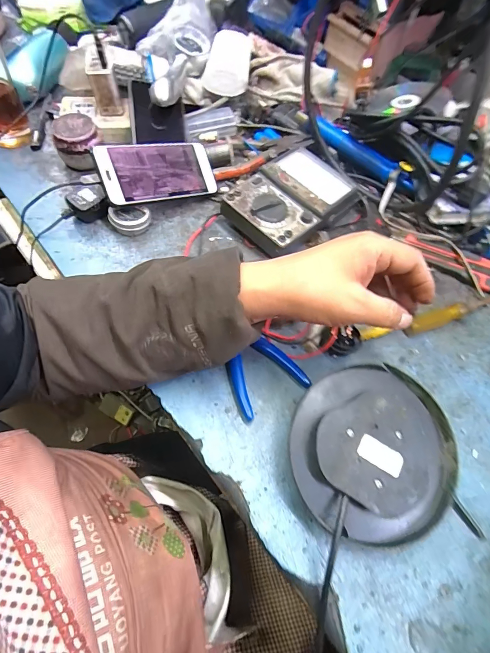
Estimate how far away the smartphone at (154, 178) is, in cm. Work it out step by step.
Opposite edges: (100, 176), (213, 173)
Real span across the line of sight ~ 15.0 cm
Apparent span = sqrt((213 - 100)**2 + (176 - 173)**2) = 113 px
Focal length ~ 340 px
Distance = focal length * real span / apparent span = 340 * 15.0 / 113 = 45.1 cm
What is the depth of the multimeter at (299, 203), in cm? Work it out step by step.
Opposite edges: (244, 236), (329, 166)
Real span across the line of sight ~ 15.0 cm
Apparent span = sqrt((329 - 244)**2 + (236 - 166)**2) = 110 px
Distance = focal length * real span / apparent span = 340 * 15.0 / 110 = 46.4 cm
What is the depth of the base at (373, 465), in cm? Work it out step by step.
Opposite edges: (377, 364), (377, 546)
Real span across the line of sight ~ 17.0 cm
Apparent span = 546 - 364 = 182 px
Distance = focal length * real span / apparent span = 340 * 17.0 / 182 = 31.8 cm
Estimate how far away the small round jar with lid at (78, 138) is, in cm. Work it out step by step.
Opposite edges: (77, 112), (77, 171)
Real span across the line of sight ~ 8.2 cm
Apparent span = 171 - 112 = 59 px
Distance = focal length * real span / apparent span = 340 * 8.2 / 59 = 47.3 cm
